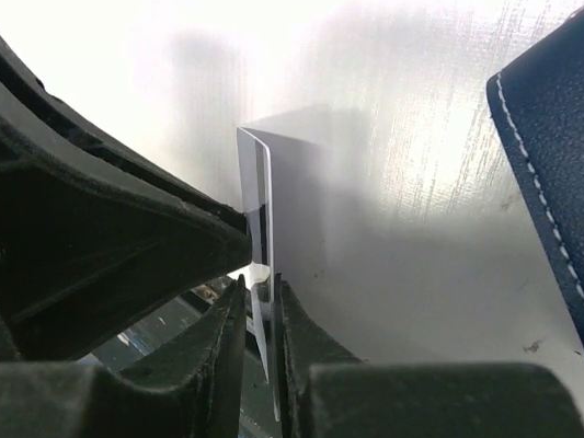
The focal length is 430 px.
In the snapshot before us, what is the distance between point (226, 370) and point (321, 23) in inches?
3.66

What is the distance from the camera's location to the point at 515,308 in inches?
4.07

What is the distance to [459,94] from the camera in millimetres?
99

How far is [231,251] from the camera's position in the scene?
146 mm

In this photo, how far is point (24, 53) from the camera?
0.891 feet

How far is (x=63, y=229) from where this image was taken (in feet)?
0.354

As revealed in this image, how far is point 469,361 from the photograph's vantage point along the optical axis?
11.5 cm

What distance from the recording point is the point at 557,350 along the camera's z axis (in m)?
0.100

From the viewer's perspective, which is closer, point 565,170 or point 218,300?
point 565,170

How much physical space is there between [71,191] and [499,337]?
0.112 m

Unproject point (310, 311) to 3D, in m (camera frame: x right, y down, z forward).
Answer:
(0.007, 0.033, 0.153)

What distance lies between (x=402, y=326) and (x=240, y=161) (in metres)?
0.079

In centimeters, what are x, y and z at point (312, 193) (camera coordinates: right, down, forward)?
(0.6, -0.8, 13.8)

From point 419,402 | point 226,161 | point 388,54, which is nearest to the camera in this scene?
point 419,402

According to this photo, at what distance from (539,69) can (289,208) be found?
0.087 meters

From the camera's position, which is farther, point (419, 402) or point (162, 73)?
point (162, 73)

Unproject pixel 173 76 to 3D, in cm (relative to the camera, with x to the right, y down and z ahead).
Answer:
(-4.7, -5.7, 17.1)

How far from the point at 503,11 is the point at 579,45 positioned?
26mm

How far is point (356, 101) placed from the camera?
0.118m

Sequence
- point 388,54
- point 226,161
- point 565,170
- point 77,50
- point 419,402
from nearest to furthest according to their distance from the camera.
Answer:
point 419,402, point 565,170, point 388,54, point 226,161, point 77,50

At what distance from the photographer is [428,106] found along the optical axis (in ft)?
0.345

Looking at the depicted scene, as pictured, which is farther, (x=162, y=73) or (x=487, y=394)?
(x=162, y=73)
